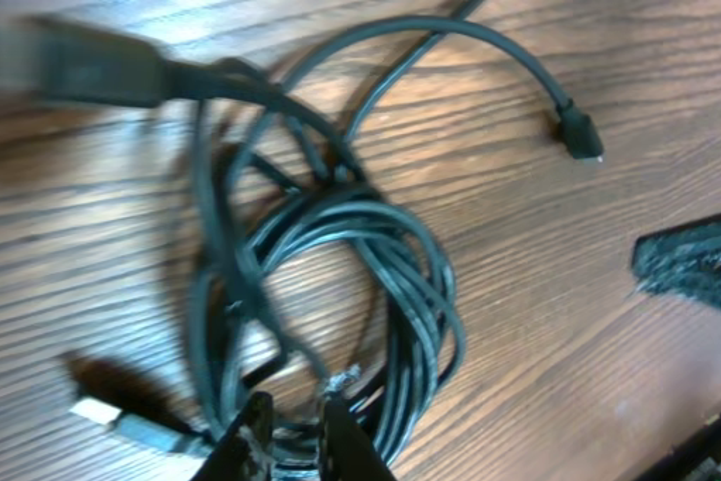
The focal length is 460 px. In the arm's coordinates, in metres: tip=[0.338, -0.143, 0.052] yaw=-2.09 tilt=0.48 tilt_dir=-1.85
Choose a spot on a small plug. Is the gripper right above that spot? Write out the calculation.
Small plug: pixel (579, 134)
Spot straight below the gripper: (220, 308)
Offset right in the image ≈ 0.156 m
Offset up in the image ≈ 0.048 m
Image right, in the arm's axes = (cos(yaw), sin(yaw)) = (cos(-2.09), sin(-2.09)) = (-0.496, -0.868)
Image up, in the arm's axes = (-sin(yaw), cos(yaw)) = (0.868, -0.496)
Move = offset right × image right + offset up × image up = 0.156 × (-0.496, -0.868) + 0.048 × (0.868, -0.496) = (-0.036, -0.159) m
New position = tip + move = (0.338, -0.143) + (-0.036, -0.159) = (0.302, -0.302) m
Distance to move = √((-0.036)² + (-0.159)²) = 0.163 m
Lined up (within 0.02 m)? 0.163 ≥ 0.02, so no
